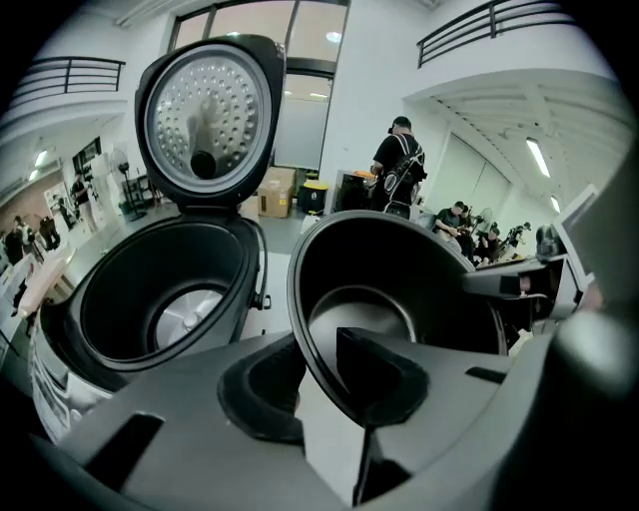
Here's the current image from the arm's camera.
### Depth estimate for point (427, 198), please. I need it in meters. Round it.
2.8

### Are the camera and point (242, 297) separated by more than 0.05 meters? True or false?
true

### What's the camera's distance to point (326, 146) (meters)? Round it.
2.2

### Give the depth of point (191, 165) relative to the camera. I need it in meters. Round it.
0.2

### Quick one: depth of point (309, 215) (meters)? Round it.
2.6

